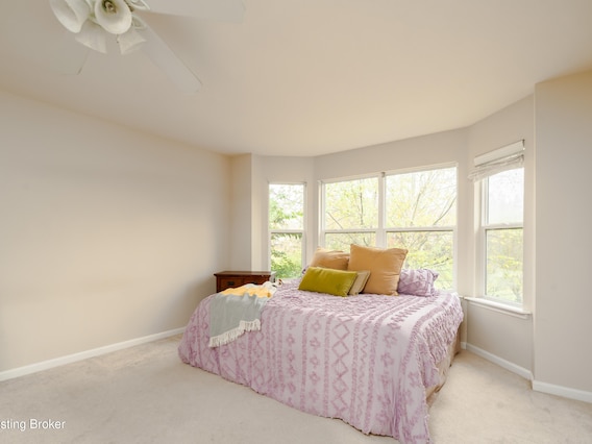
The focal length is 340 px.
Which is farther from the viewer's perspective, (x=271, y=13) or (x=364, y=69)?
(x=364, y=69)

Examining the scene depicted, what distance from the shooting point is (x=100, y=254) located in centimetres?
336

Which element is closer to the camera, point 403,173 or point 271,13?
point 271,13

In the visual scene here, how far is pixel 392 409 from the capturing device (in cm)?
202

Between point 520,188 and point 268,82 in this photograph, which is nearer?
point 268,82

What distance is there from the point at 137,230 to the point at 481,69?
350cm

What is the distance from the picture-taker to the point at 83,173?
324 centimetres

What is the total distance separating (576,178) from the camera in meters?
2.54

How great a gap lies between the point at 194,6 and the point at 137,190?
2.71m

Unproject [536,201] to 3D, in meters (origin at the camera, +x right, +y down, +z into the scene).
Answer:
(1.85, -0.16, 2.70)

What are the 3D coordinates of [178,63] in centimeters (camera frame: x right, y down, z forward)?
(-64, -86, 182)

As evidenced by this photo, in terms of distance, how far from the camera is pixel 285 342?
8.13ft

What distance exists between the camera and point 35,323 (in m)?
2.88

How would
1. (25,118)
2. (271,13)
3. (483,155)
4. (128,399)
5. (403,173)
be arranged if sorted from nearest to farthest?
(271,13)
(128,399)
(25,118)
(483,155)
(403,173)

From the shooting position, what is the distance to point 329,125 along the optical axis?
3.61m

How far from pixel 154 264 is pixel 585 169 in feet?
13.2

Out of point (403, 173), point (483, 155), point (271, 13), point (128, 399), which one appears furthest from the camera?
point (403, 173)

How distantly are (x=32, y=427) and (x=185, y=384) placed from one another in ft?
3.21

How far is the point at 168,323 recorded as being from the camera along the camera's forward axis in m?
3.99

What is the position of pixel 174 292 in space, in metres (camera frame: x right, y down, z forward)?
(-1.47, 0.85, 4.08)

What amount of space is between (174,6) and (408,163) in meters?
3.31

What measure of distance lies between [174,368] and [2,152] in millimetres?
2318

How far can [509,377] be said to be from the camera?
115 inches
